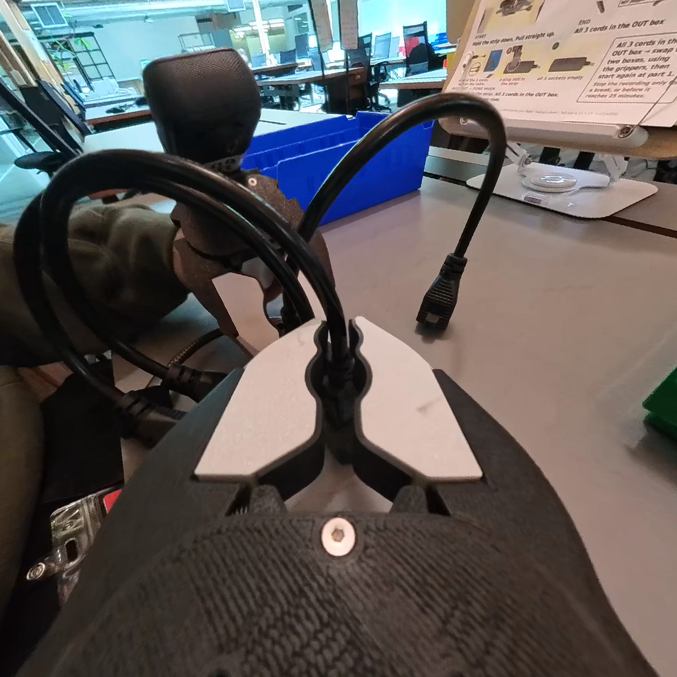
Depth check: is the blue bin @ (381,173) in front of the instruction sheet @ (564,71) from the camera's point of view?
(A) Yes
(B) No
(B) No
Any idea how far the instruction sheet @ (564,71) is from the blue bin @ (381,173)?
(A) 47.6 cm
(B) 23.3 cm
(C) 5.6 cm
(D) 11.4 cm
(B) 23.3 cm
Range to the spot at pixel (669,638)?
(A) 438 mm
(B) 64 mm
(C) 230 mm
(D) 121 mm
(D) 121 mm
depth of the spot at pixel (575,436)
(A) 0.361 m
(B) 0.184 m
(B) 0.184 m
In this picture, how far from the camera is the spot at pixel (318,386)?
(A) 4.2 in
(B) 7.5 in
(A) 4.2 in
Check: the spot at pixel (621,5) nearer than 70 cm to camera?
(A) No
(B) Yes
(B) Yes
